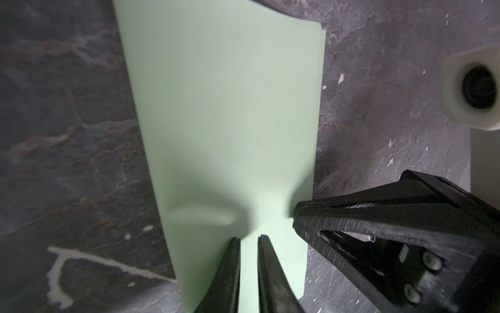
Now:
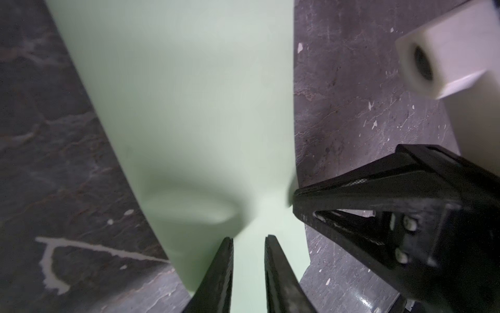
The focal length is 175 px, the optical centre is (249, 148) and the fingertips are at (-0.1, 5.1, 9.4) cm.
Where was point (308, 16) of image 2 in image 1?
[354, 48]
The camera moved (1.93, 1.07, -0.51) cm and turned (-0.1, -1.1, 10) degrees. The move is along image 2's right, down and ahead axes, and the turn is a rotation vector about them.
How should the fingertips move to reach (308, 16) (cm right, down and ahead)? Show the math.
Match in image 1: (354, 48)
Lens distortion: small
With the camera's turn undone = (354, 48) rotated by (0.1, 1.1, -10) degrees = (339, 29)
Shift in x = 339 - 308 = 31 px
Pixels from centre = 339 - 249 = 90 px
Depth = (focal length * move right - pixels from centre * move ahead) / shift = (175 * 1.93 - 90 * (-0.51)) / 31 = (337.75 - (-45.9)) / 31 = 383.65 / 31 = 12.4 cm
Right of the camera: about 4.2 cm
Down from the camera: about -8.7 cm
Offset = (right, down, depth) - fingertips = (4.2, -8.7, 12.4) - (-0.1, 5.1, 9.4) = (4.3, -13.8, 3.0) cm
Would closing now pinch that exact spot? no
